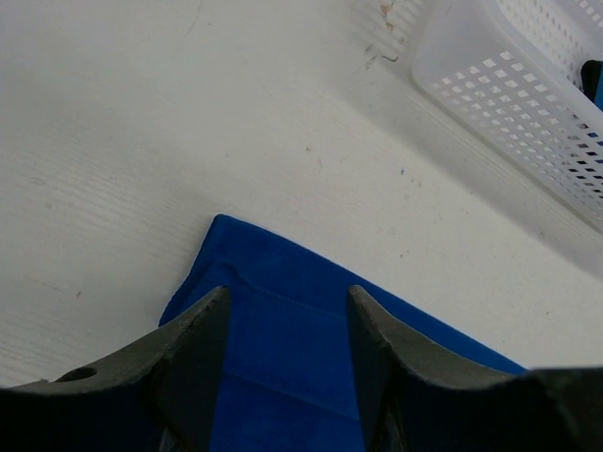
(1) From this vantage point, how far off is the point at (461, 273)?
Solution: Approximately 11.6 inches
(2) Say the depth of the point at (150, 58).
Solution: Approximately 8.9 inches
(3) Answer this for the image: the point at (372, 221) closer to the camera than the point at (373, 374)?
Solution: No
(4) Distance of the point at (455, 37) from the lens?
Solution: Approximately 9.0 inches
